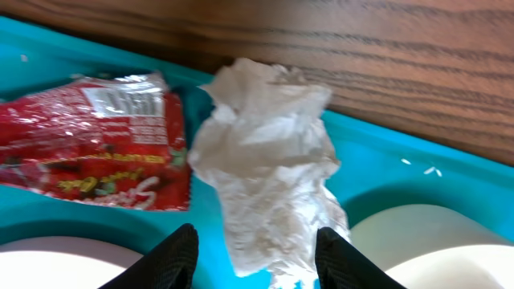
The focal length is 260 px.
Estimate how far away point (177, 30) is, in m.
0.121
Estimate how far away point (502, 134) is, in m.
0.145
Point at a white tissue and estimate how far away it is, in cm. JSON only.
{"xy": [263, 156], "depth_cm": 10.9}
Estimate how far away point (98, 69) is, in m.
0.122
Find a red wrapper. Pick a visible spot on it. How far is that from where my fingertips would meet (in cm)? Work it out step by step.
Where the fingertips would meet: pixel (256, 237), depth ≈ 9.5 cm
Red wrapper: pixel (93, 140), depth ≈ 12.3 cm
Forward = object depth - fingertip depth = 12.3 - 9.5 = 2.8 cm
Right of the fingertips ≈ -7.8 cm
Down from the fingertips ≈ -3.6 cm
Total distance = √(forward² + right² + down²) = √(2.8² + (-7.8)² + (-3.6)²) = 9.0 cm
